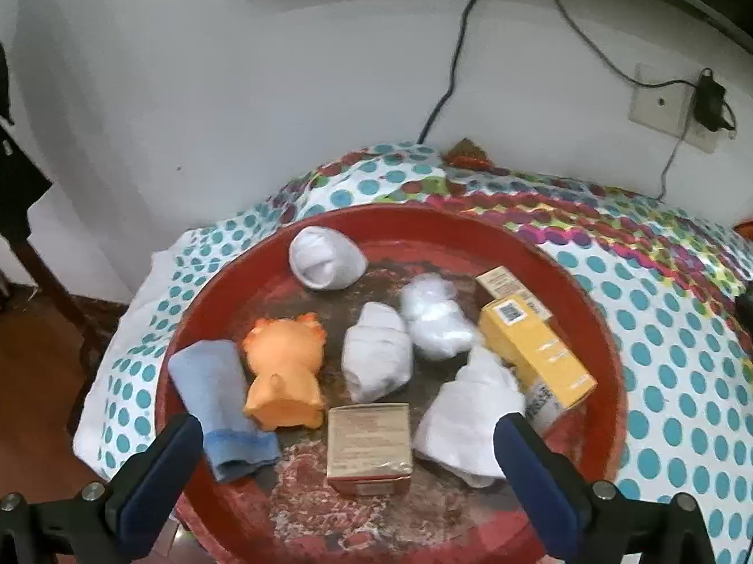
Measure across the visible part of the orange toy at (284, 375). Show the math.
True span: about 7.1 cm
Edges: (283, 319), (285, 426)
Span in the image = sqrt((285 - 283)^2 + (426 - 319)^2) = 107 px
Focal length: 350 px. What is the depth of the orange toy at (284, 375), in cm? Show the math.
Depth = focal length * true span / span in the image = 350 * 7.1 / 107 = 23.2 cm
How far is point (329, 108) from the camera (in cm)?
43.2
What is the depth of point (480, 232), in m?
0.29
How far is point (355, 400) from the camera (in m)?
0.23
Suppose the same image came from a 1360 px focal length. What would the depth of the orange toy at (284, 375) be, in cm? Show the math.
Depth = focal length * true span / span in the image = 1360 * 7.1 / 107 = 90.2 cm
